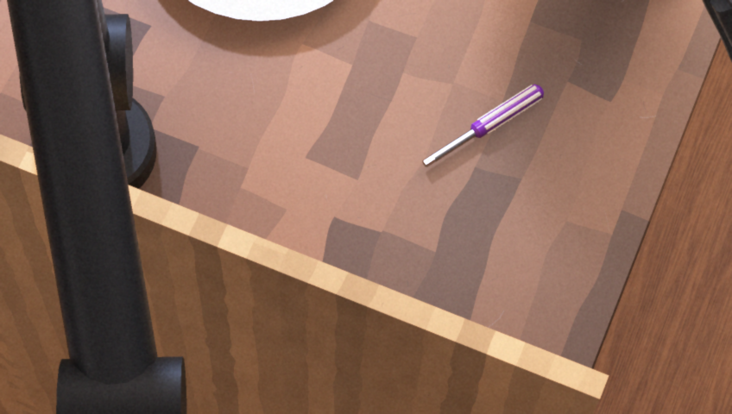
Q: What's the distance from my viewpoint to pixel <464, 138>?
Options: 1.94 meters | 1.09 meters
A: 1.94 meters
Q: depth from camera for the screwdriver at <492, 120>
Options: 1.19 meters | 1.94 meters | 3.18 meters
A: 1.94 meters
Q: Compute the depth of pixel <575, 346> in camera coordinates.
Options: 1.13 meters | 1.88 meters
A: 1.88 meters
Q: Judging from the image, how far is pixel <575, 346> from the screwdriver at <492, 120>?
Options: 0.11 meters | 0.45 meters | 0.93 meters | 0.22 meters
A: 0.22 meters
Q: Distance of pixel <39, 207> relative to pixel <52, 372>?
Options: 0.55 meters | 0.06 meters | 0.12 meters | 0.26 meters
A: 0.55 meters
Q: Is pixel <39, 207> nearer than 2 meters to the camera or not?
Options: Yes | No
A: Yes
